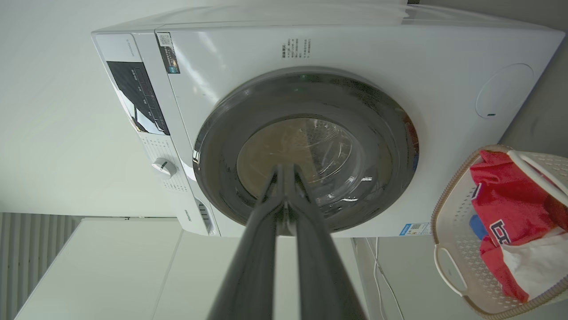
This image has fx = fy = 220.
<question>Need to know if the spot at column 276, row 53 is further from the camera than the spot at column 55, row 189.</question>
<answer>Nope</answer>
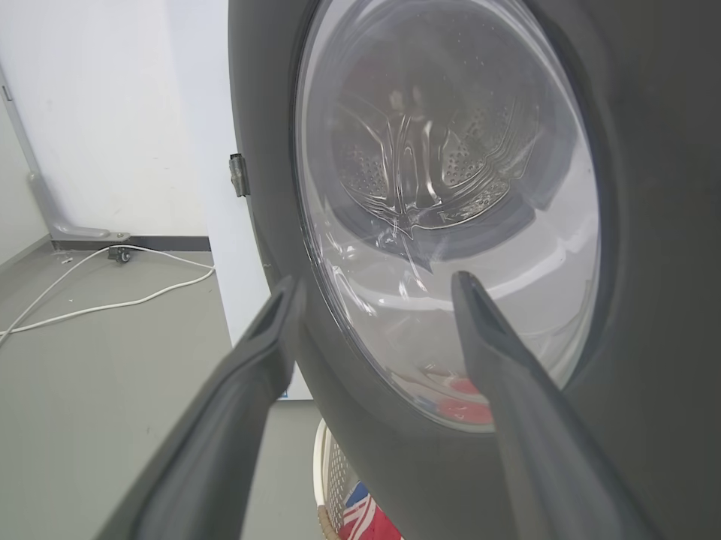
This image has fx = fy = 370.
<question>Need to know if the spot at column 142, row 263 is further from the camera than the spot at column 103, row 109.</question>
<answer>Yep</answer>
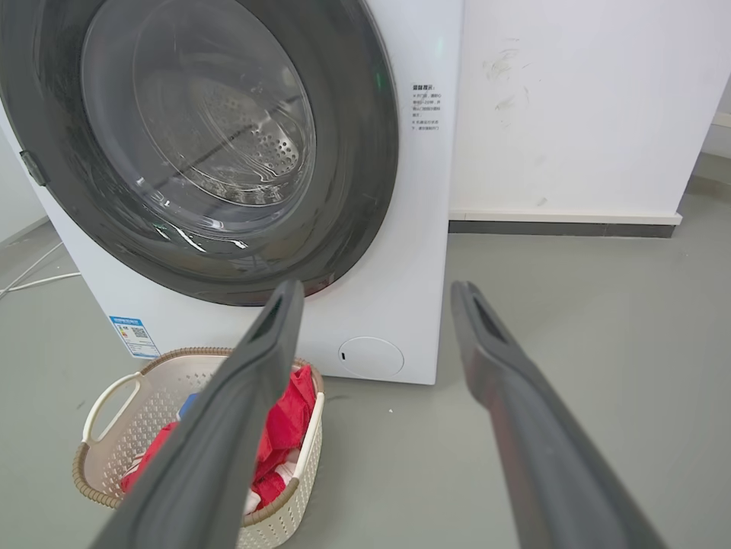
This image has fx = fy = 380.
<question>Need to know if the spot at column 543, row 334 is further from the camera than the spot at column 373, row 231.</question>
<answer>Yep</answer>
